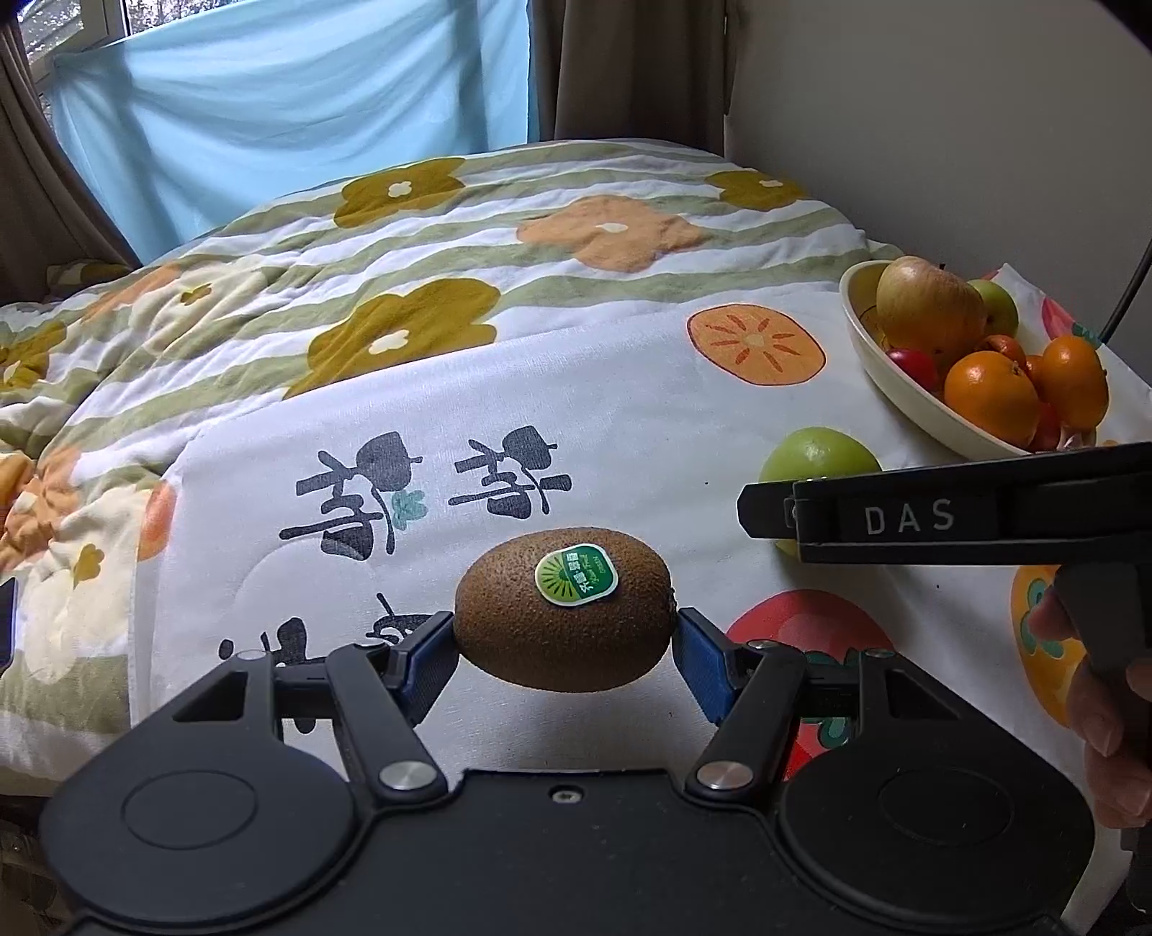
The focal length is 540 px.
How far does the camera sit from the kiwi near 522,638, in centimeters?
Approx. 13.0 cm
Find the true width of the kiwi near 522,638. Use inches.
Approx. 2.3 in
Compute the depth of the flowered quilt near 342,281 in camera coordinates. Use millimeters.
Approx. 729 mm
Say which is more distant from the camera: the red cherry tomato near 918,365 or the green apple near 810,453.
The red cherry tomato
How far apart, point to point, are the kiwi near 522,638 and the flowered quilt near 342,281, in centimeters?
Approx. 78.1 cm
